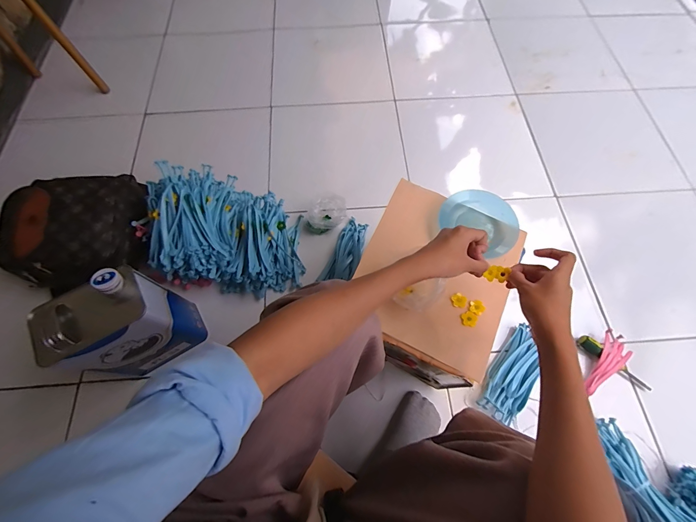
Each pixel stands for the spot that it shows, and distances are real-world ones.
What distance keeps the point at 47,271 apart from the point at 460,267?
2.651 ft

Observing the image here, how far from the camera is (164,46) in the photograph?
104.2 cm

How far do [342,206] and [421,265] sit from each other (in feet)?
1.567

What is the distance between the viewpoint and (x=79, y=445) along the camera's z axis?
0.555 ft

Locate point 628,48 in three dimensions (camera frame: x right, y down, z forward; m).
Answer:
(0.949, -0.716, 1.060)

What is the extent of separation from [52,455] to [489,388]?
26.59 inches

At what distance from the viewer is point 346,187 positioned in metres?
0.934

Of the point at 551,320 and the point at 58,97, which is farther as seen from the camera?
the point at 58,97

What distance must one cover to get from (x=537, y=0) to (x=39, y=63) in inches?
71.69

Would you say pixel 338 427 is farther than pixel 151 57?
No

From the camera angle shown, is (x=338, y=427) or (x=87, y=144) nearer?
(x=338, y=427)

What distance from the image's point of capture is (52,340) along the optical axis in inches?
18.29

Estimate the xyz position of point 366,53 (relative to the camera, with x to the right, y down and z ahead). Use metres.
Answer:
(0.062, -0.681, 1.031)

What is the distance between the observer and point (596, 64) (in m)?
1.037

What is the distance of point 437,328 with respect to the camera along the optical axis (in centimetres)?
47.9

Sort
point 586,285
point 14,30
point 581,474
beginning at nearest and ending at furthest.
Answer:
point 581,474 < point 586,285 < point 14,30

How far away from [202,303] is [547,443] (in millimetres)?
698

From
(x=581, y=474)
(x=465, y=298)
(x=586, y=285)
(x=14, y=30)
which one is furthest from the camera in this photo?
(x=14, y=30)

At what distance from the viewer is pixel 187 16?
1130mm

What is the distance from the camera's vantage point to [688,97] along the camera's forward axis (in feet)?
3.201

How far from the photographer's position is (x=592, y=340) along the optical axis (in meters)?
0.677

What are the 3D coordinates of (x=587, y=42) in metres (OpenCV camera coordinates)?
(0.836, -0.762, 1.096)

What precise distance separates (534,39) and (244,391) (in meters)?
1.452
